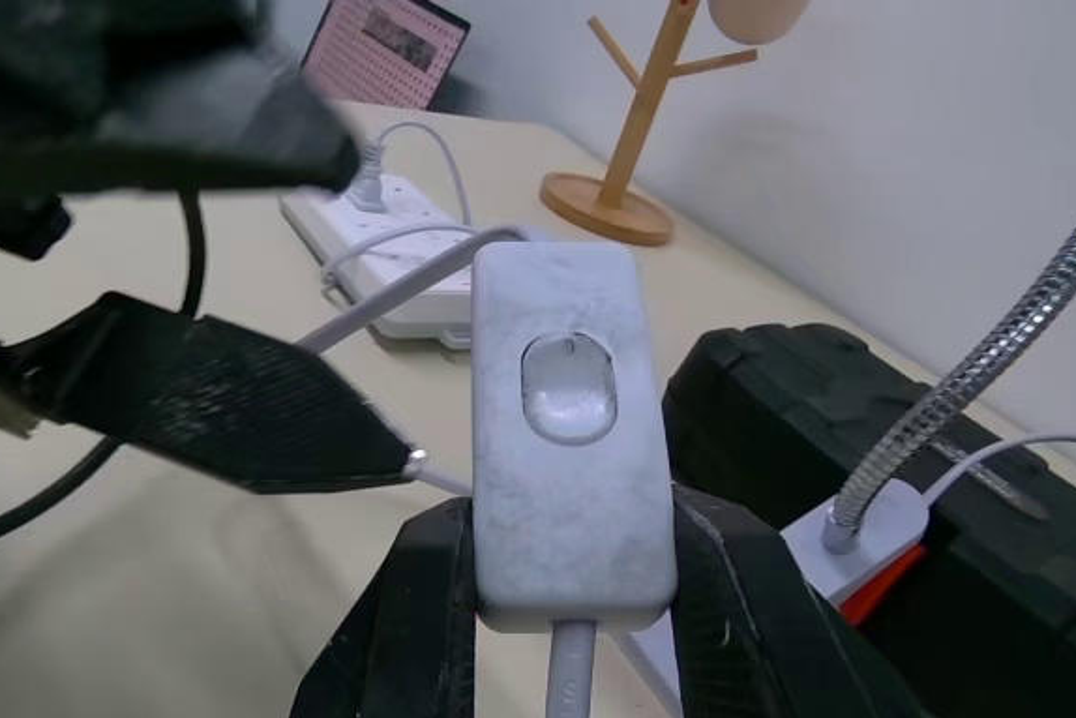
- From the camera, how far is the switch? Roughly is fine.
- 9 cm
